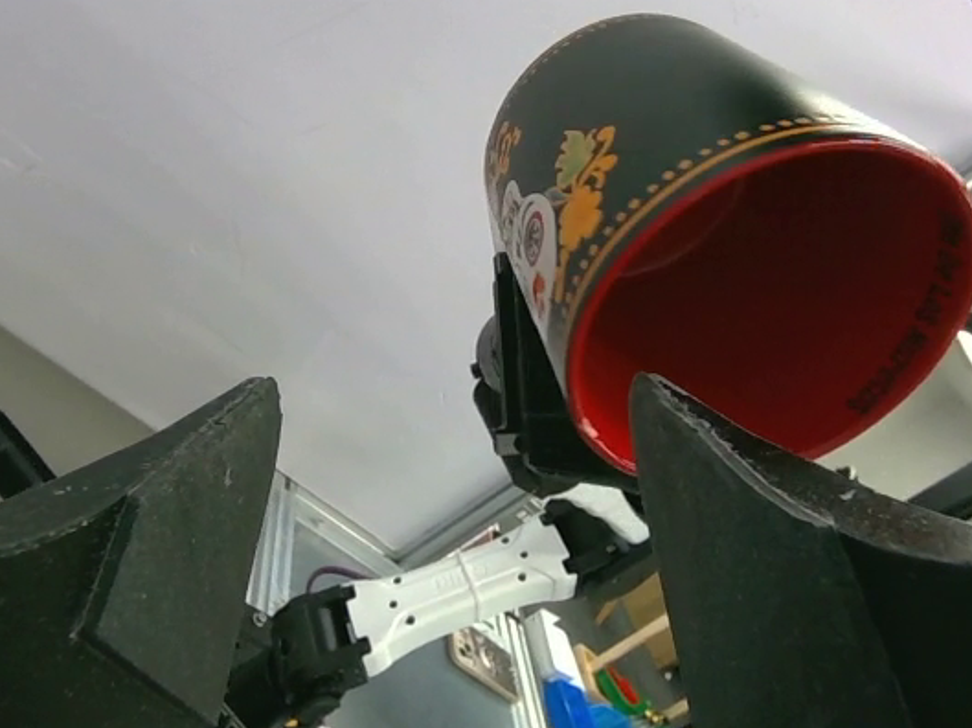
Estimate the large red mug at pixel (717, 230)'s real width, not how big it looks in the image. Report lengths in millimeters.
136 millimeters.
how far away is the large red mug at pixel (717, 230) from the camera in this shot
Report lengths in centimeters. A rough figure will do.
25 centimeters.
